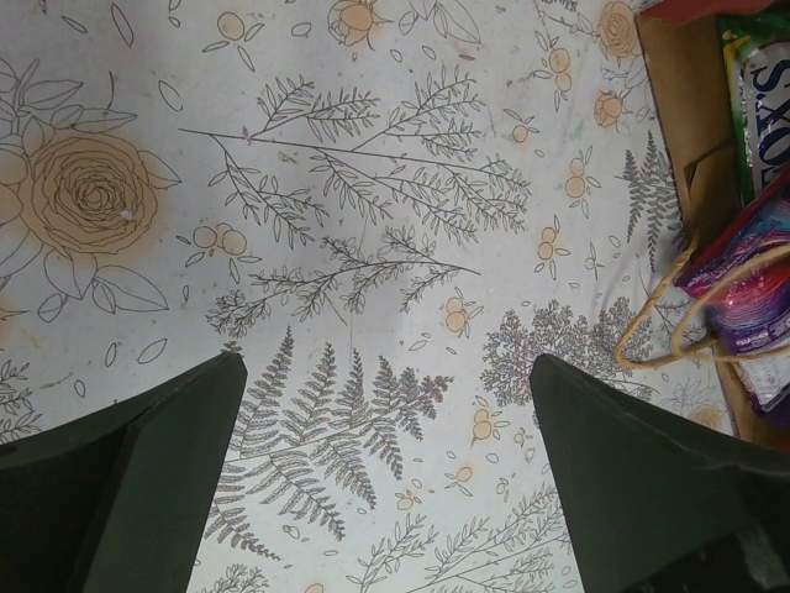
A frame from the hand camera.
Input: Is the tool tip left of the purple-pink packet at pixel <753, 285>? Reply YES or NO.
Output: YES
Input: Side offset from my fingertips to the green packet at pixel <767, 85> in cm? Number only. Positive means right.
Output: 21.4
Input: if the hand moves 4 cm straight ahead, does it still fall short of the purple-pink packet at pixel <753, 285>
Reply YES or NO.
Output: YES
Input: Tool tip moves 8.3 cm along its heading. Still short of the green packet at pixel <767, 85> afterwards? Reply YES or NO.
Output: YES
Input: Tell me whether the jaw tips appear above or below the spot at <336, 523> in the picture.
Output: above
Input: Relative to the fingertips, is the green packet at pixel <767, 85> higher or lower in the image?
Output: higher
